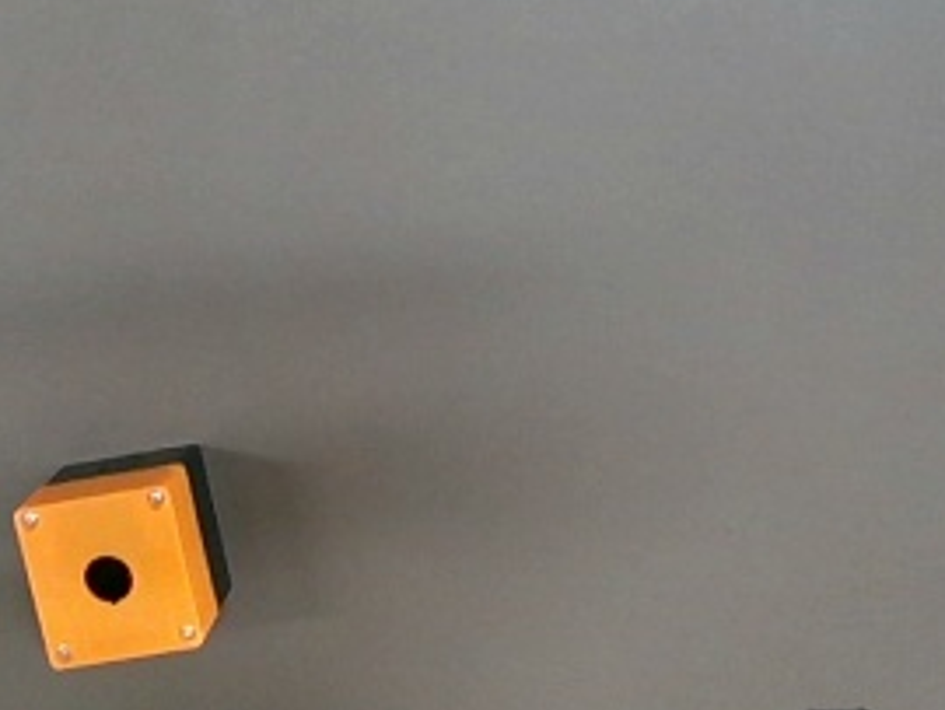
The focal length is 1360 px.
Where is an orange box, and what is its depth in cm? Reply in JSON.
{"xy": [120, 543], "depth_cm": 60.8}
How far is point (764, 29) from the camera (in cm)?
62.7
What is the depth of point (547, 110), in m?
0.636
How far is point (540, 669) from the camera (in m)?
0.680
